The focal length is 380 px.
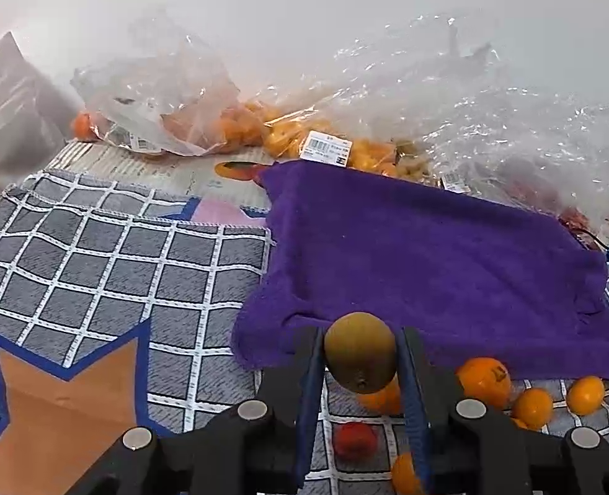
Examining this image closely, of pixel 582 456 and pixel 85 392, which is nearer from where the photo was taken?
pixel 582 456

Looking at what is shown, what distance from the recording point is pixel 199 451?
0.215ft

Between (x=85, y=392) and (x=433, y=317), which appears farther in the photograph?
(x=433, y=317)

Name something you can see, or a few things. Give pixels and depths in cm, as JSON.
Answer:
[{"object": "small red fruit", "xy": [354, 439], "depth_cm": 19.1}, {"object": "purple towel", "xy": [426, 262], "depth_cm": 34.3}, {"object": "brown-green kiwi", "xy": [358, 350], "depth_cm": 11.0}, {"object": "checked cloth", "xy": [67, 387], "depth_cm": 18.8}]

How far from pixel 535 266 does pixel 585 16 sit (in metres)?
0.40

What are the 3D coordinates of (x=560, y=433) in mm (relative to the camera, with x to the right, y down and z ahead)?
(191, 147, 219)

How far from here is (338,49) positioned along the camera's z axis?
44.2 centimetres

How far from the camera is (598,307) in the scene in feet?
0.97

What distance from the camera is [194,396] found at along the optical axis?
20.8 centimetres

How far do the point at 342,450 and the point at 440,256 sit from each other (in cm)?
22.4

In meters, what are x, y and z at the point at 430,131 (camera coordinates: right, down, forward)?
(0.151, -0.142, 0.432)

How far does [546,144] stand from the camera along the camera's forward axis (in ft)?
1.20

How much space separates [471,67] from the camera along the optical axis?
42.8 centimetres

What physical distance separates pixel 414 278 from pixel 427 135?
0.675 feet

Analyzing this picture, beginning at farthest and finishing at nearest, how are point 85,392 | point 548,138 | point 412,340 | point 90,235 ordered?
1. point 548,138
2. point 90,235
3. point 85,392
4. point 412,340

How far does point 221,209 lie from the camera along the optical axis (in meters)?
0.35

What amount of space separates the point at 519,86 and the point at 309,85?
1.031 feet

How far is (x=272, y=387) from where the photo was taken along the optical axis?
0.09m
